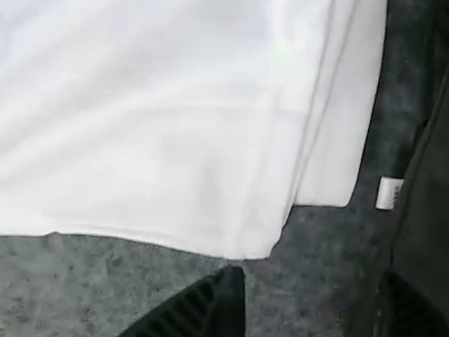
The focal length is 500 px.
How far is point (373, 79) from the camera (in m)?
0.185
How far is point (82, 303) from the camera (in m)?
0.230
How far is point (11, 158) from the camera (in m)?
0.200
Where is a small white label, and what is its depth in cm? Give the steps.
Pixel: (389, 186)
Opposite edges: (386, 209), (392, 178)
Size in the image = √((392 − 386)² + (209 − 178)²) = 32 px
Physical size ≈ 1.2 cm
Depth = focal length × physical size ÷ size in the image = 500 × 1.2 ÷ 32 = 18.8 cm
